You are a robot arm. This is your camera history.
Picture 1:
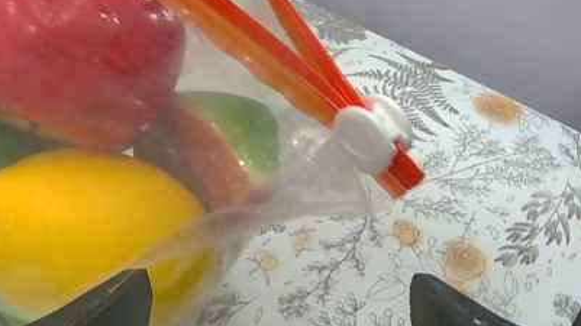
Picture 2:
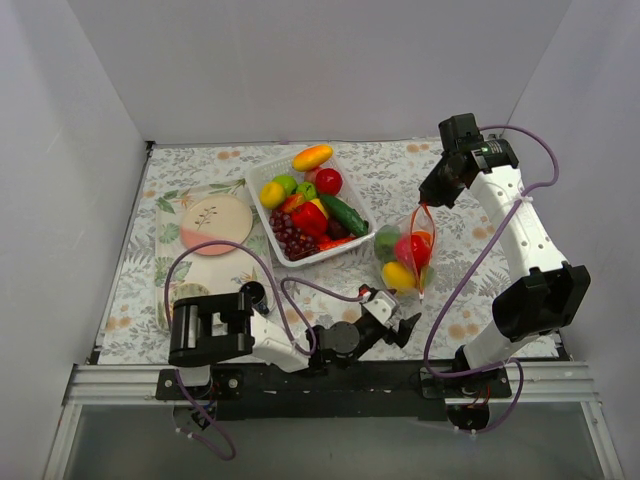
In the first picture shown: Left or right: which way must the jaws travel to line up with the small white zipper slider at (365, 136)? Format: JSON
{"value": "right"}
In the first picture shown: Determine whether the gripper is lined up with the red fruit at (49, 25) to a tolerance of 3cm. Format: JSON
{"value": false}
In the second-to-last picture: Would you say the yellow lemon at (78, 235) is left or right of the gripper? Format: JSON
{"value": "left"}
